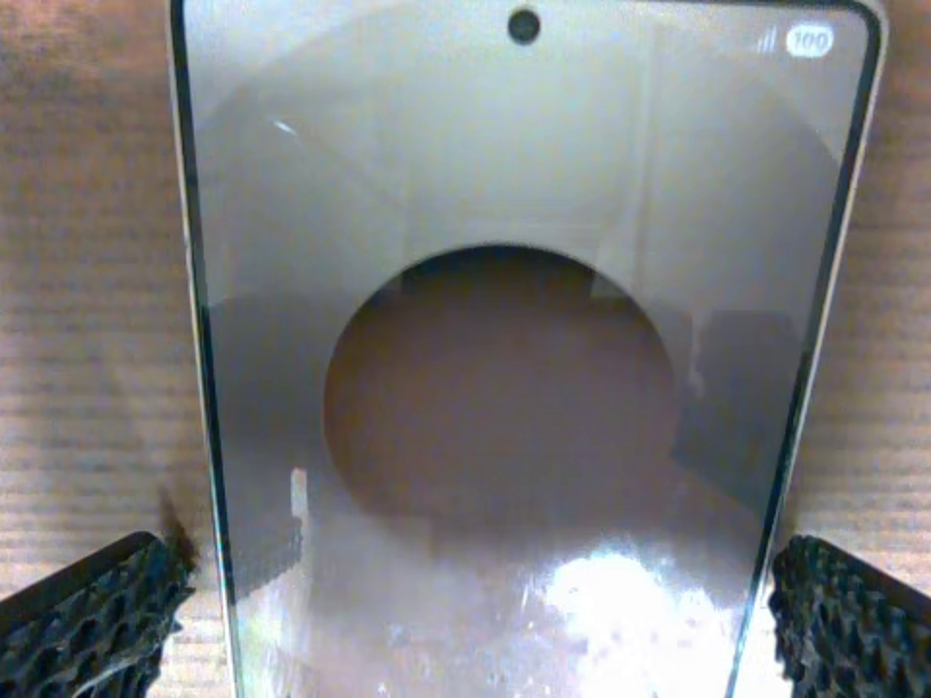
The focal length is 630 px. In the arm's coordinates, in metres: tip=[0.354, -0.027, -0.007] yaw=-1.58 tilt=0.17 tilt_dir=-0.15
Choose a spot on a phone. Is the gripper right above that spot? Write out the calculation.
Phone: pixel (520, 190)
Going straight down, the gripper lands at: (474, 572)
Gap right in the picture: about 0.005 m
Gap up in the picture: about 0.056 m
Picture right, in the arm's axes = (cos(yaw), sin(yaw)) = (cos(-1.58), sin(-1.58)) = (-0.009, -1.000)
Picture up, in the arm's axes = (-sin(yaw), cos(yaw)) = (1.000, -0.009)
Move = gap right * picture right + gap up * picture up = 0.005 * (-0.009, -1.000) + 0.056 * (1.000, -0.009) = (0.056, -0.006) m
New position = tip + move = (0.354, -0.027) + (0.056, -0.006) = (0.410, -0.033) m
Length of the move = sqrt(0.056^2 + (-0.006)^2) = 0.056 m
Lined up (within 0.02 m)? 0.056 >= 0.02, so no
